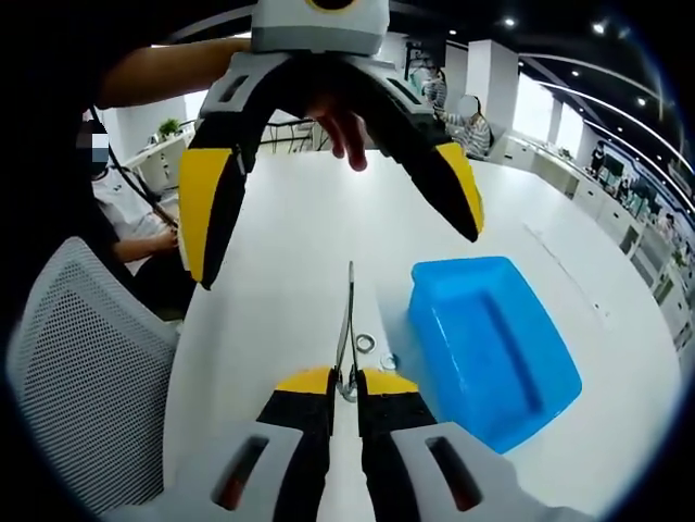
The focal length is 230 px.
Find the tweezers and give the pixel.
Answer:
[349,317]

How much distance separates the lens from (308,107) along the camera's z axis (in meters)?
0.142

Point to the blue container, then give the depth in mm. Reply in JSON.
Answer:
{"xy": [441, 336], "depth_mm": 149}

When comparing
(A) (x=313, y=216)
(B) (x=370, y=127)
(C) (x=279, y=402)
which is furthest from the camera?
(A) (x=313, y=216)

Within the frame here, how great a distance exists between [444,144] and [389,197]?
1.057ft

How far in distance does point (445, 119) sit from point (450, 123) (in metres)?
0.068

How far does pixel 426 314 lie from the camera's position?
17.8 cm

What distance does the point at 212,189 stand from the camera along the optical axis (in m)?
0.065

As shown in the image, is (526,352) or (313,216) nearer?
(526,352)

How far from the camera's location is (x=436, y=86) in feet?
4.446

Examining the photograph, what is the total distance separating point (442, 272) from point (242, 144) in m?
0.191

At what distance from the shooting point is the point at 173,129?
7.260 ft

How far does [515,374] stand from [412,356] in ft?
0.362

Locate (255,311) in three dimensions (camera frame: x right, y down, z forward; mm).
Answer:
(-94, 46, 217)

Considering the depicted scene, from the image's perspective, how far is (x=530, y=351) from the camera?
0.527ft

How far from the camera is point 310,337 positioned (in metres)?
0.199

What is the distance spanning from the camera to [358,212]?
36.5cm

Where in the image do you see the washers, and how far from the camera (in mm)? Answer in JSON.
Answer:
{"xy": [364, 344], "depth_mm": 196}

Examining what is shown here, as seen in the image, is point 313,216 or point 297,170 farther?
point 297,170

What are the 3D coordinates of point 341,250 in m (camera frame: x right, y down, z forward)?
(-0.009, -0.020, 0.292)
